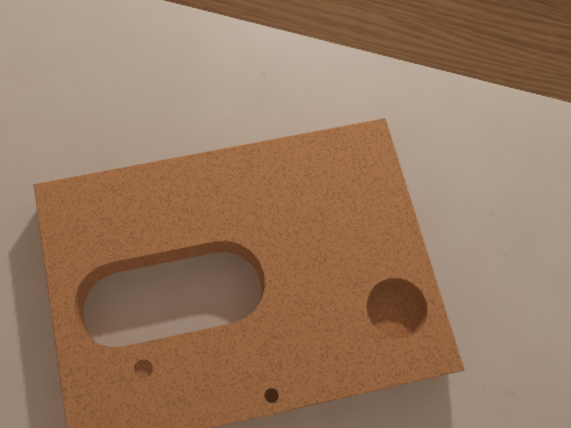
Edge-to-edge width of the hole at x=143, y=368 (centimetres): 1cm
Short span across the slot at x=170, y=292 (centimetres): 5cm
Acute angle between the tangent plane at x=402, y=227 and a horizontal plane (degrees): 0°
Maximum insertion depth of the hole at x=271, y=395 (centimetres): 1cm
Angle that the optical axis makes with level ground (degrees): 71°
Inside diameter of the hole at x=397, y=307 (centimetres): 3cm
